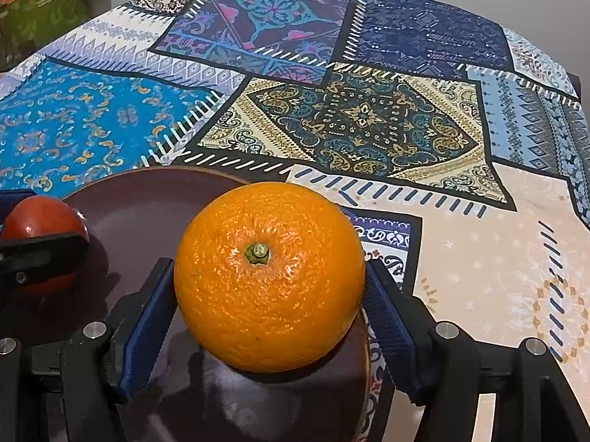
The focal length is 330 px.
Give an estimate of the distance between the cloth at <489, 259> and the red-orange fruit at <36, 219>. (in cm)
Answer:
About 24.0 centimeters
Test: the orange at <269, 274> width greater than 3 centimeters? Return a boolean.
Answer:
True
Is the plate at <150, 206> or is the red-orange fruit at <36, 219> the farther one from the camera?
Answer:
The plate
